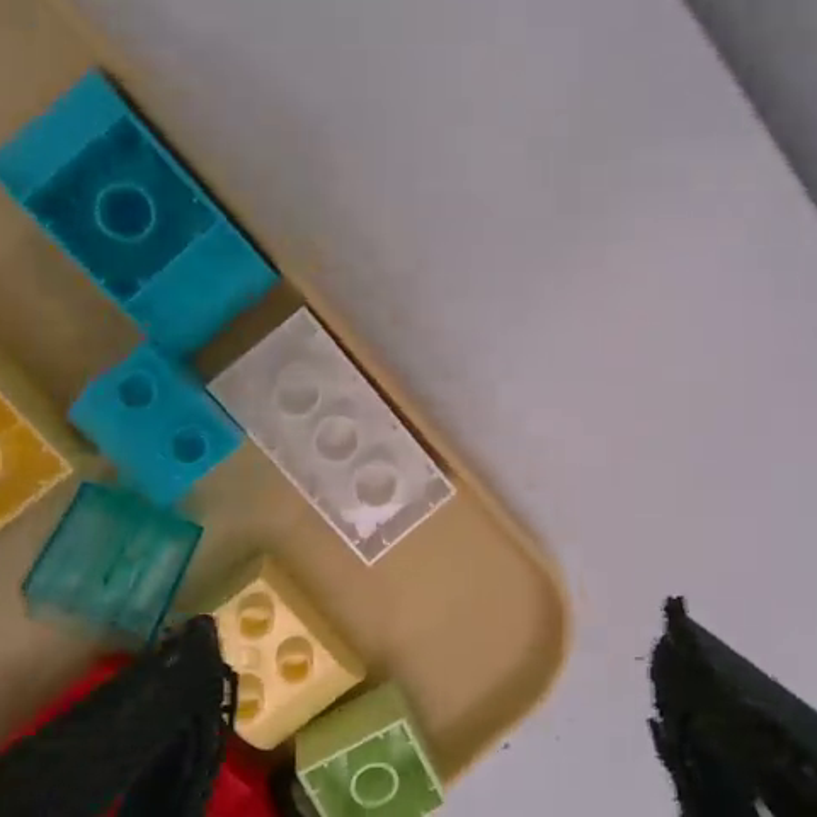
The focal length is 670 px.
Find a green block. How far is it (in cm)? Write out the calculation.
Position in the image: (371, 759)
Endpoints: (295, 749), (426, 749)
Apparent span = 426 - 295 = 131 px
Real span ≈ 3.7 cm
Distance from the camera = focal length · real span / apparent span = 670 · 3.7 / 131 = 18.9 cm
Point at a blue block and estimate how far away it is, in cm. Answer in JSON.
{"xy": [138, 222], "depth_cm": 15.3}
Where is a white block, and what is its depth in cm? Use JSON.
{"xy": [329, 438], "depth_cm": 17.6}
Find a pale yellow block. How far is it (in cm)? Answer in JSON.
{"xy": [281, 654], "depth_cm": 17.6}
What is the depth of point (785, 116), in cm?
21.3
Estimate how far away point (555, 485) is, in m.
0.203
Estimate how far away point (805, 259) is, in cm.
20.8
